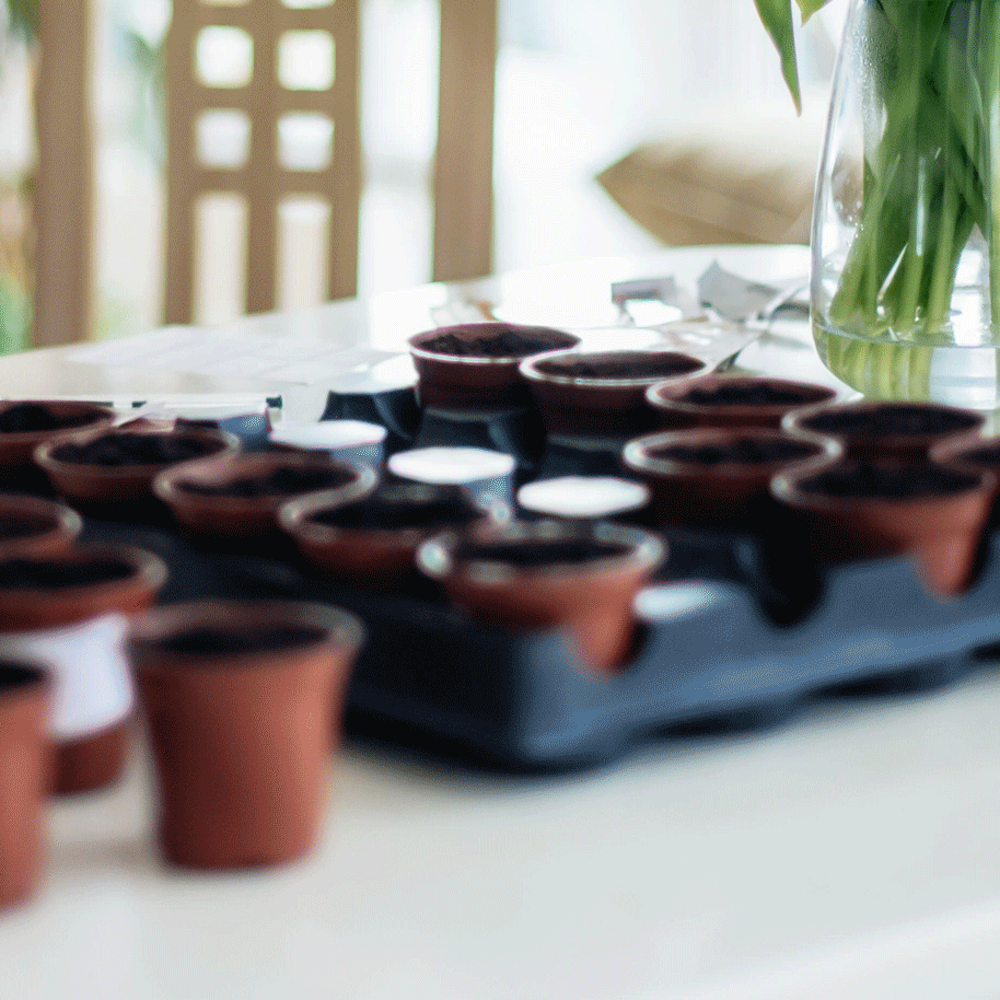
Operator: What is the distance between the camera and the small plastic plant pot at pixel (242, 724), in metres? A rough figure will do.
Robot: About 1.2 meters
Operator: the depth at the chair backrest, in metres? A rough figure will do.
Robot: About 2.6 meters
Operator: what depth is the glass vase at
Report lengths in metres. A rough figure will do.
Robot: About 1.7 meters
Operator: Answer this for the image: the surface at (692, 205) closer to the camera than the surface at (709, 624)? (yes/no)
Robot: No
Operator: Say the depth of the surface at (653, 653). Report lengths in metres. A rough figure will do.
Robot: About 1.3 meters
Operator: How far away does the surface at (263, 571) sit from the point where this was shot, in metres? A rough figure will do.
Robot: About 1.3 meters
Operator: Measure the glass vase at pixel (975, 201) to the small plastic plant pot at pixel (242, 724), straight line. Report lengths in metres. A rough figure will do.
Robot: About 0.7 meters
